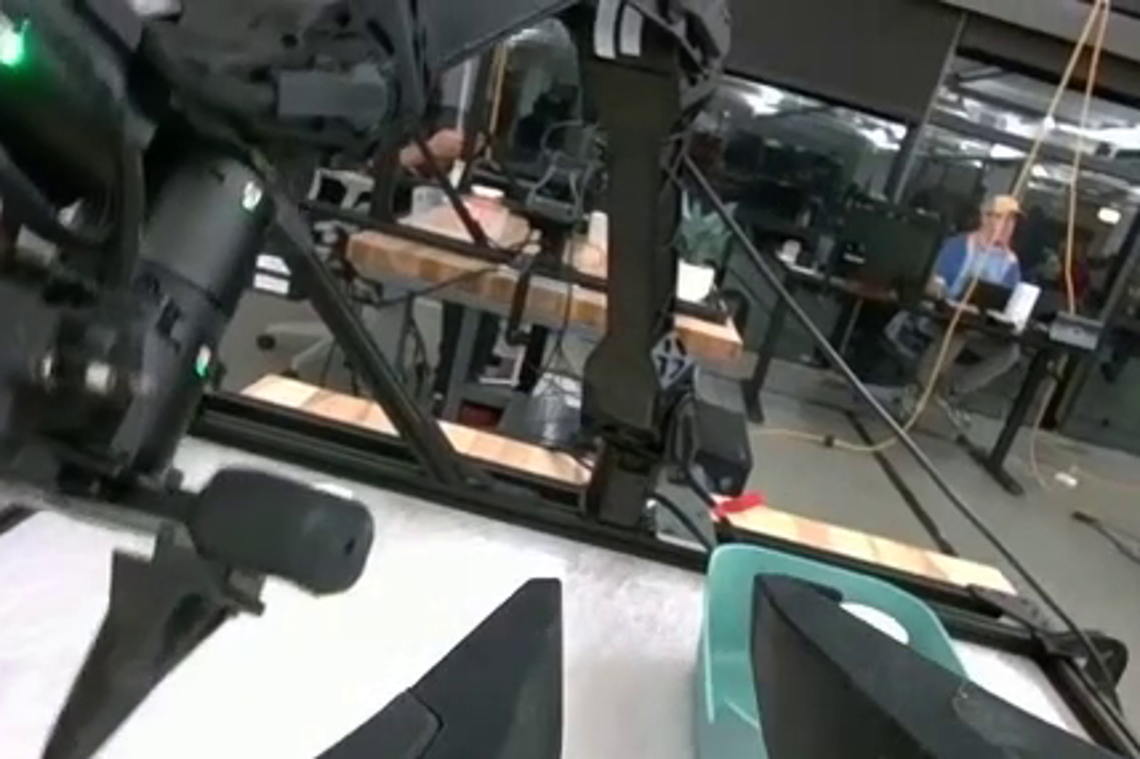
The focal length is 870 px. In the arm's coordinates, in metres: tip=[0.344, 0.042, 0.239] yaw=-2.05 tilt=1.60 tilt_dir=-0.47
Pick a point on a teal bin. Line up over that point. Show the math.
Teal bin: pixel (739, 757)
Going straight down, the gripper lands: below the picture
Error right in the picture ≈ 0.107 m
Error up in the picture ≈ 0.234 m
Picture right, in the arm's axes = (cos(yaw), sin(yaw)) = (cos(-2.05), sin(-2.05)) = (-0.461, -0.887)
Picture up, in the arm's axes = (-sin(yaw), cos(yaw)) = (0.887, -0.461)
Move = error right * picture right + error up * picture up = 0.107 * (-0.461, -0.887) + 0.234 * (0.887, -0.461) = (0.158, -0.203) m
Goal = tip + move = (0.344, 0.042) + (0.158, -0.203) = (0.502, -0.161) m
Length of the move = sqrt(0.158^2 + (-0.203)^2) = 0.257 m
Lined up already (within 0.02 m)? 0.257 >= 0.02, so no
